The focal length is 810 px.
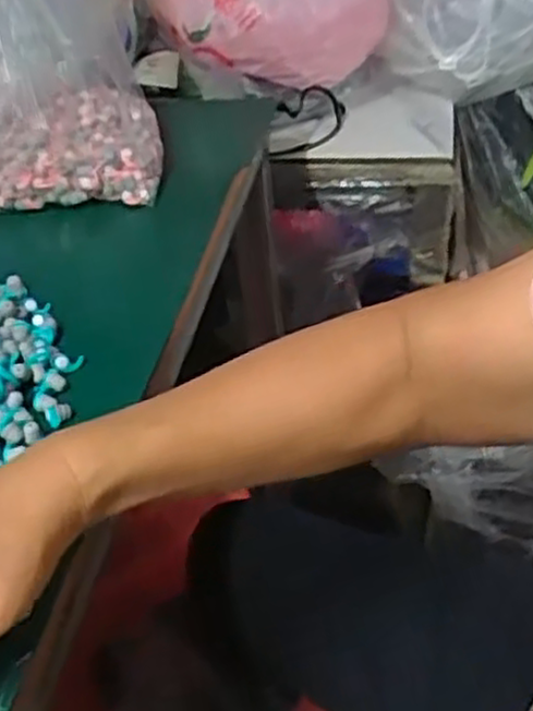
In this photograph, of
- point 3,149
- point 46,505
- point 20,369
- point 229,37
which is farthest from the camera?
point 229,37

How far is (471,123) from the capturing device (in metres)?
0.949

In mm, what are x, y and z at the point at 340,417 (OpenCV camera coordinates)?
(35, 30, 384)

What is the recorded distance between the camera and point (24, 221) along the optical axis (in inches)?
26.42

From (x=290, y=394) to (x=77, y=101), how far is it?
0.460 meters

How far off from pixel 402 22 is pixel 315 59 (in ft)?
0.399

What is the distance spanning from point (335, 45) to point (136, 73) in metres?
0.217

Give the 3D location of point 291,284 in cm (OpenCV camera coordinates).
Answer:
(3.0, -8.4, 97.0)

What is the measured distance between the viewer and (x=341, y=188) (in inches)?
35.44

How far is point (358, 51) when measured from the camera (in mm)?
922

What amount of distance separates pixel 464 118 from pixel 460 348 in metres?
0.651

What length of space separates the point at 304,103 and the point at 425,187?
0.541 feet

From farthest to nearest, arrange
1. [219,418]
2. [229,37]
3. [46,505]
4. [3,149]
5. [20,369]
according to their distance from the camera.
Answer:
[229,37] > [3,149] > [20,369] > [219,418] > [46,505]

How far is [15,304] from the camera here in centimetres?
54.4

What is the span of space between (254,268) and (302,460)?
0.572m

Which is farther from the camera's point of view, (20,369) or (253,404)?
(20,369)

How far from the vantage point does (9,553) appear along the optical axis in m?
0.313

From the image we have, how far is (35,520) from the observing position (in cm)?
32.1

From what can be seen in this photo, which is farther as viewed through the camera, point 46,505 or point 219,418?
point 219,418

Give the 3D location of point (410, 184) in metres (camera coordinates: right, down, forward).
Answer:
(0.154, -0.182, 0.884)

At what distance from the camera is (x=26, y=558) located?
0.318m

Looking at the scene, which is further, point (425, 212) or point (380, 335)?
point (425, 212)

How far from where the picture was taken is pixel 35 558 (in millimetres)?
320
